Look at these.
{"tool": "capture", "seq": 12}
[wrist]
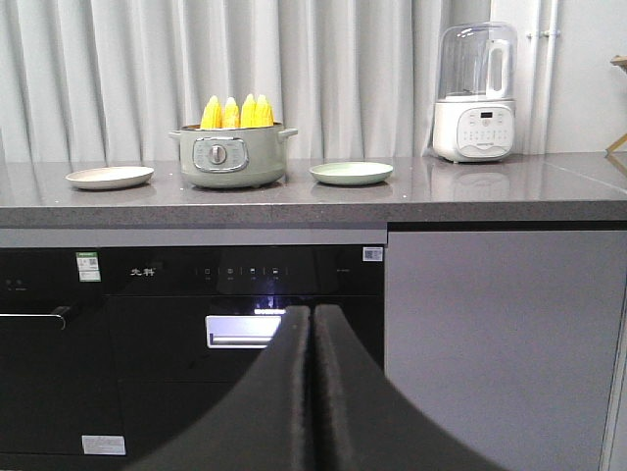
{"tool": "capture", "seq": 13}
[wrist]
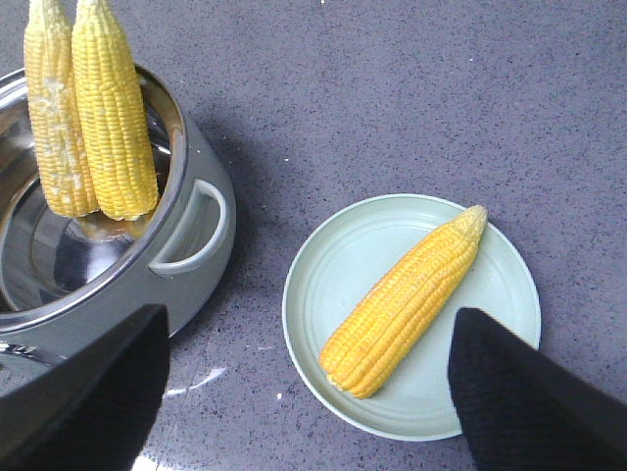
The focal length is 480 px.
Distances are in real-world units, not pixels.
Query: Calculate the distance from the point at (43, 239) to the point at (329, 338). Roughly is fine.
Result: 1 ft
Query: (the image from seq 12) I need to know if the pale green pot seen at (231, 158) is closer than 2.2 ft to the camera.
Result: No
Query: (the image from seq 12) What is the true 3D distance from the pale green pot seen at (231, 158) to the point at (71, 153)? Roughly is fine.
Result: 3 ft
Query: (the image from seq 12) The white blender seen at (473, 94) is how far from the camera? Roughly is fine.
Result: 4 ft
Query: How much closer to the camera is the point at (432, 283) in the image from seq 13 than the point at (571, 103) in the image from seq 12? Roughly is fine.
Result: 4 ft
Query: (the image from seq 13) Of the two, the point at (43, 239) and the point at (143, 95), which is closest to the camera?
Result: The point at (143, 95)
